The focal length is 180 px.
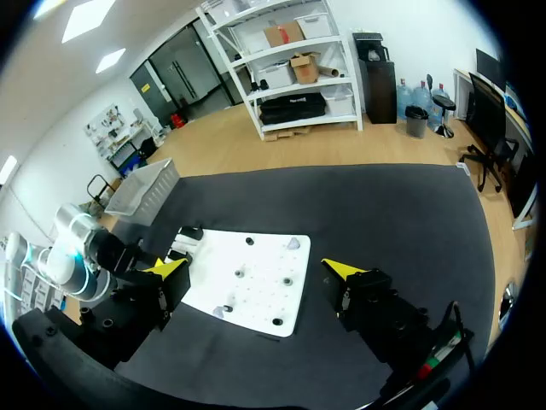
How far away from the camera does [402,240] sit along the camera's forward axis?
0.210 metres

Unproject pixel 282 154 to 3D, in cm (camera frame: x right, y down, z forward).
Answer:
(21.6, -45.3, 176.7)

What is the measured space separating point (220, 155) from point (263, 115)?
0.733m

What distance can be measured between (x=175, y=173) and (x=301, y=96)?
69.90 inches

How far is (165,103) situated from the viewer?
11.751 ft

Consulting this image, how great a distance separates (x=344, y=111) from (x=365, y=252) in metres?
1.761

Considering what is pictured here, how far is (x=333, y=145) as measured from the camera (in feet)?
5.174

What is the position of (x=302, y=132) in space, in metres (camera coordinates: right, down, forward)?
(0.449, -0.726, 1.846)

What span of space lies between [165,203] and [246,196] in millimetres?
296

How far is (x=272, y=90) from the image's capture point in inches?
60.99

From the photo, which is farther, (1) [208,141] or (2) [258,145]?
(1) [208,141]

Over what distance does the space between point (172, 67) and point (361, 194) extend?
439.2 cm

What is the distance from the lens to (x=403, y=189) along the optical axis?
10.22 inches

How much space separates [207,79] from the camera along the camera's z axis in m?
3.135

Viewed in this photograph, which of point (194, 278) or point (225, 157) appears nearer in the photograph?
point (194, 278)

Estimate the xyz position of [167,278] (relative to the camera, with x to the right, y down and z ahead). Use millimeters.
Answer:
(-48, 41, 77)

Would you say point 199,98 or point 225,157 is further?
point 199,98

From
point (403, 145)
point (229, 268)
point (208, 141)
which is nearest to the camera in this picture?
point (229, 268)

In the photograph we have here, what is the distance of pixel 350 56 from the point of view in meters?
1.027

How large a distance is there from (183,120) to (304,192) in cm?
461.3

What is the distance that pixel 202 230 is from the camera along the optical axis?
351 millimetres

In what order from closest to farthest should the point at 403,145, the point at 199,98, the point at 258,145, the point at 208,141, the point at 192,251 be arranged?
the point at 192,251 → the point at 403,145 → the point at 258,145 → the point at 208,141 → the point at 199,98

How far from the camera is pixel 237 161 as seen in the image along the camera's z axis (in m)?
1.963
